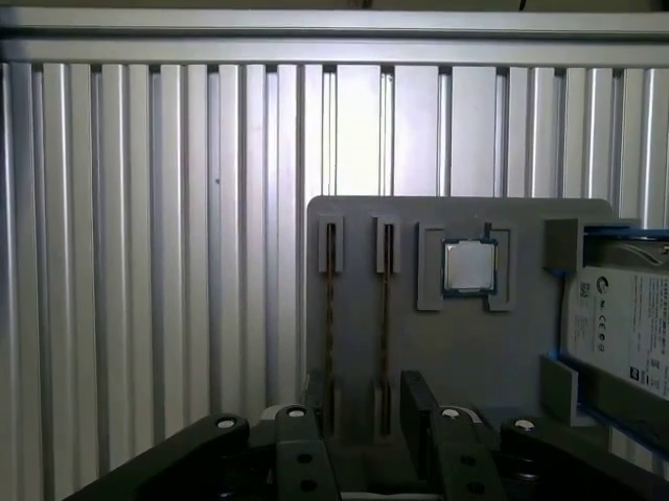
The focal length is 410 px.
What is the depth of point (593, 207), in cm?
27.7
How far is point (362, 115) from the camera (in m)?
0.280
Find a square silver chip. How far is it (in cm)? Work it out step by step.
Position in the image: (470, 261)
Endpoints: (443, 267), (496, 267)
Size in pixels = 496 - 443 = 53 px
True size ≈ 3.4 cm
Distance from the camera = focal length · true size / size in pixels = 410 · 3.4 / 53 = 26.3 cm
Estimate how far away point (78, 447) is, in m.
0.291
